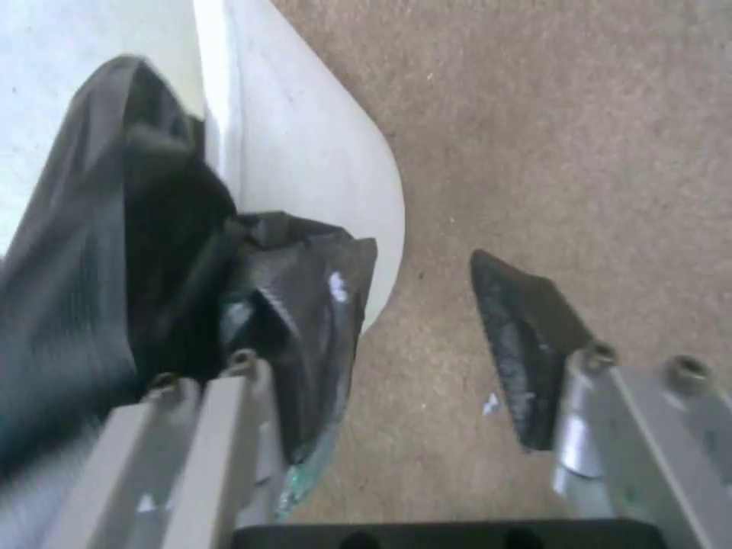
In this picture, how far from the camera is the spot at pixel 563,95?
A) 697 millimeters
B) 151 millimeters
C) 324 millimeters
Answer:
C)
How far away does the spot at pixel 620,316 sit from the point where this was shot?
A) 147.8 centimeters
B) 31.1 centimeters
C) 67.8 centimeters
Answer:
B)
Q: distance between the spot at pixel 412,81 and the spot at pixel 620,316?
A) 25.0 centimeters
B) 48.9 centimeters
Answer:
A)
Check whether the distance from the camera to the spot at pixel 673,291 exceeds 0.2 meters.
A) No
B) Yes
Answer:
B)
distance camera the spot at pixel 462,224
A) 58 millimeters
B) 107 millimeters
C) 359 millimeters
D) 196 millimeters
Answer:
C)
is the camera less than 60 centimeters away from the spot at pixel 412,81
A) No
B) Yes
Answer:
B)
